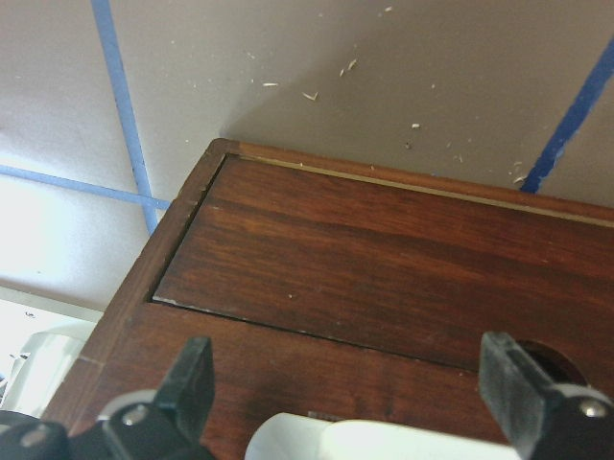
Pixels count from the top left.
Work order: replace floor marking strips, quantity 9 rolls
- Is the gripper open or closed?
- Open, fingers wide apart
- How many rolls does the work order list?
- The work order lists 9 rolls.
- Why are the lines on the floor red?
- The lines on the floor are blue, not red.
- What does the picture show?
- Two dark gripper fingers are above a reddish-brown wooden surface with a smooth white object at the bottom edge, beside a grey floor marked with lines and scattered with small pale bits.
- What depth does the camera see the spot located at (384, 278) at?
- Roughly 201mm
